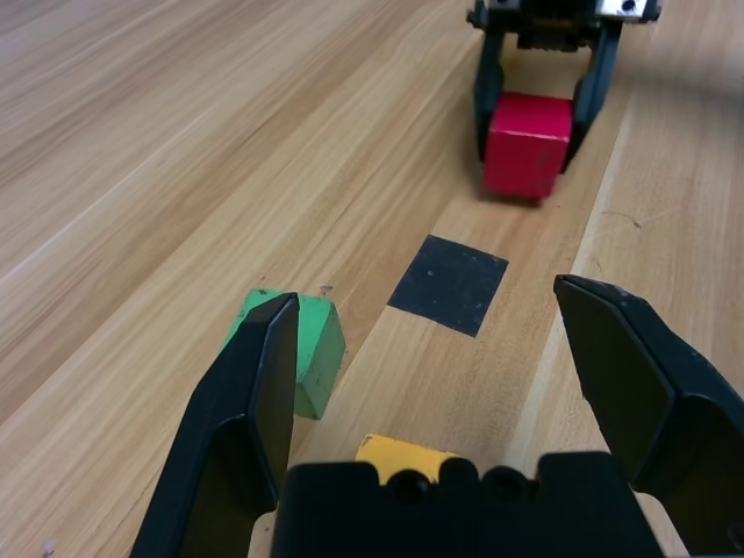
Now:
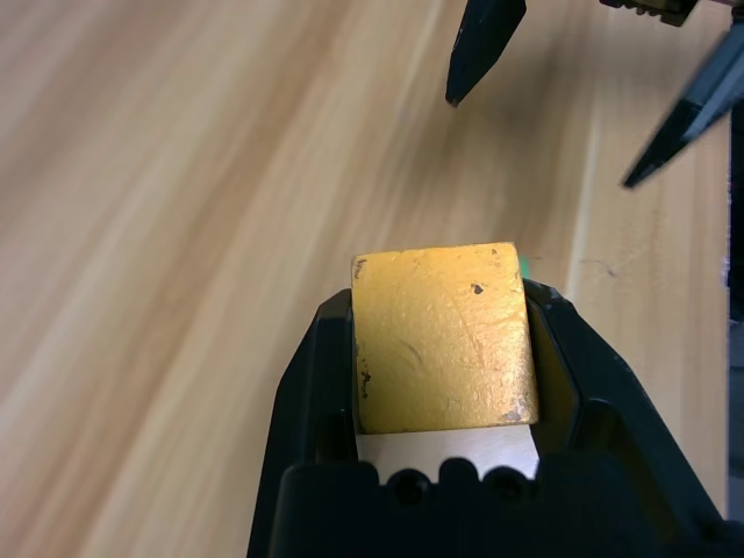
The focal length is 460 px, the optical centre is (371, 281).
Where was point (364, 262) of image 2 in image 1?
moved
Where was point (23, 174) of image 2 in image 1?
[95, 108]
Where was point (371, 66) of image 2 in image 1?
[417, 57]
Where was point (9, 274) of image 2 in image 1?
[54, 174]
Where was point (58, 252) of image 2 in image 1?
[102, 162]
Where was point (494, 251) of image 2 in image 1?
moved
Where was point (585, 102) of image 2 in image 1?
[620, 93]
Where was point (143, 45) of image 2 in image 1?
[224, 34]
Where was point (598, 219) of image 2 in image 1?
[625, 180]
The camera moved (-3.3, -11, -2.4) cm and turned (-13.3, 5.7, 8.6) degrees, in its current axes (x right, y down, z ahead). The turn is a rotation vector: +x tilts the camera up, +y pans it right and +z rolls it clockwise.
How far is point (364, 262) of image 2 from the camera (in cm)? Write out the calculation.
Match in image 1: it moved, so can't triangulate
Depth by eye ≈ 11.8 cm
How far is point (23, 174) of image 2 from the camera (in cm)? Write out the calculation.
Match in image 1: (95, 108)
Lens distortion: small
Corrected for the turn = (95, 108) rotated by (13.3, -5.7, -8.6) degrees = (-48, 11)
Shift in y = 11 - 174 = -163 px
Pixels from centre = 11 - 281 = -270 px
Depth = (focal length · move down - pixels from centre · move ahead) / shift = (460 · (-11) - (-270) · (-2.4)) / (-163) = (-5060 - 648) / (-163) = -5708 / (-163) = 35.0 cm
